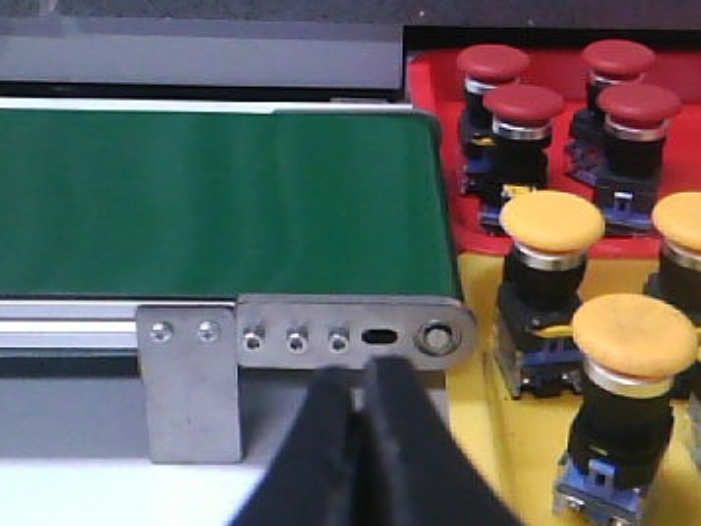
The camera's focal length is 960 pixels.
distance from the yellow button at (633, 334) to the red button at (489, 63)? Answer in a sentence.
The distance separating the yellow button at (633, 334) and the red button at (489, 63) is roughly 23 cm.
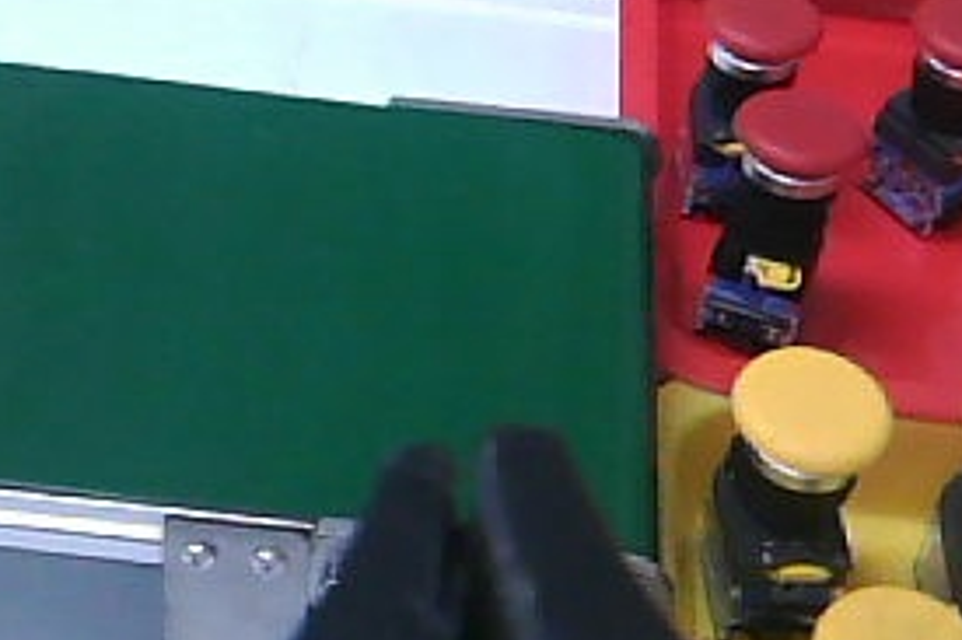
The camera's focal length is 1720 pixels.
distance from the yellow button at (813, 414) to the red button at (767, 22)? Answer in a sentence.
The distance separating the yellow button at (813, 414) and the red button at (767, 22) is roughly 16 cm.
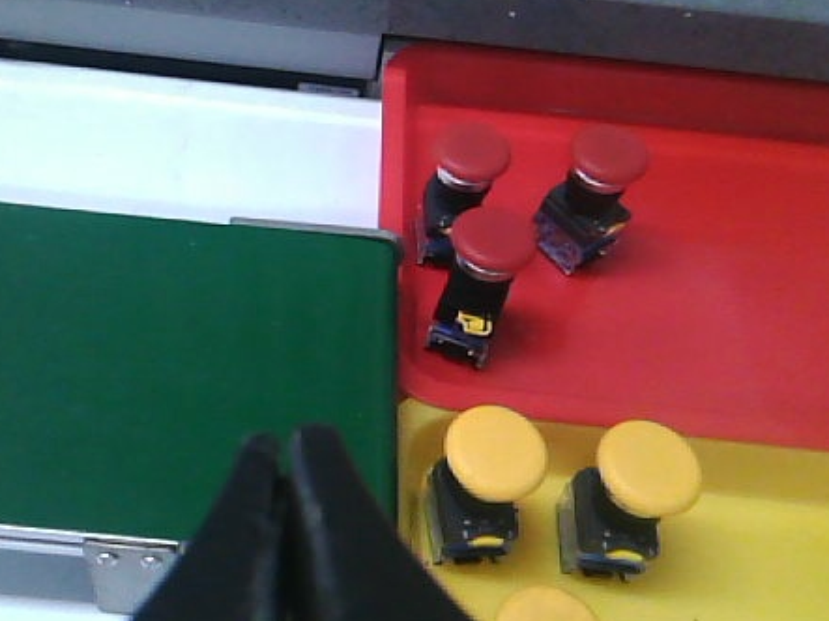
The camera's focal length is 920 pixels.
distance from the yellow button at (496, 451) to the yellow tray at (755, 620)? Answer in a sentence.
The distance separating the yellow button at (496, 451) and the yellow tray at (755, 620) is roughly 14 cm.
